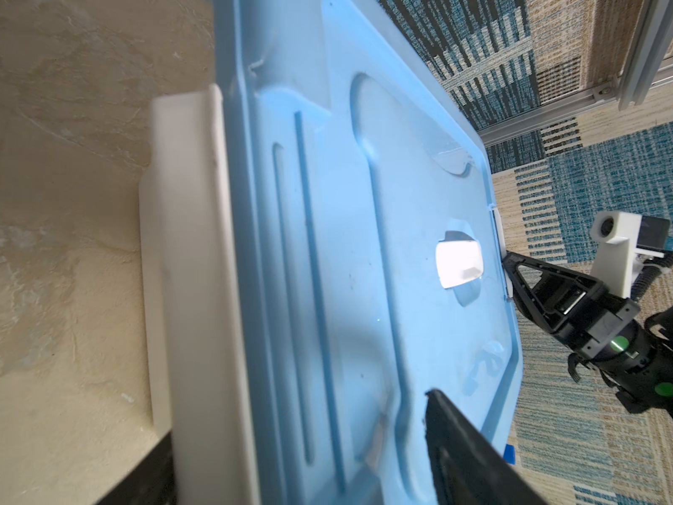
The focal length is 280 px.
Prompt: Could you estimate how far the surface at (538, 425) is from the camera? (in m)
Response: 0.634 metres.

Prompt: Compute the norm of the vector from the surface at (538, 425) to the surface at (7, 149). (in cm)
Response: 88.2 centimetres.

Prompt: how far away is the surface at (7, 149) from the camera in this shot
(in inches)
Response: 5.9 inches.

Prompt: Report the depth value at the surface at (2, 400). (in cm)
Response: 14.0 centimetres.

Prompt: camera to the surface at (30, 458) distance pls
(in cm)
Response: 14.6 centimetres.

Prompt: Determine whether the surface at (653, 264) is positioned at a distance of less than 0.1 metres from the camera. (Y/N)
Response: N.

